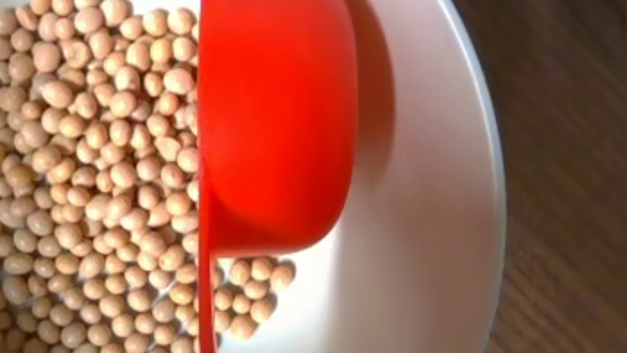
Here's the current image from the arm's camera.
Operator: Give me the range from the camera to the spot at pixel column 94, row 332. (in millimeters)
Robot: ~158 millimeters.
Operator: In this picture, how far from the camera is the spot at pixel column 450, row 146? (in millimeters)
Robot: ~120 millimeters.
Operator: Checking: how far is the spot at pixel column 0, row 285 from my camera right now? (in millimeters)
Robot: ~156 millimeters.
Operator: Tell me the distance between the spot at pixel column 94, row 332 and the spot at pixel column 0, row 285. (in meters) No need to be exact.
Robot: ~0.03 meters.
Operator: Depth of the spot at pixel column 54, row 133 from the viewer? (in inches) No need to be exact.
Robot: ~6 inches.
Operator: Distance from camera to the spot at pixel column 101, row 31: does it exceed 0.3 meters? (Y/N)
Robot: N.
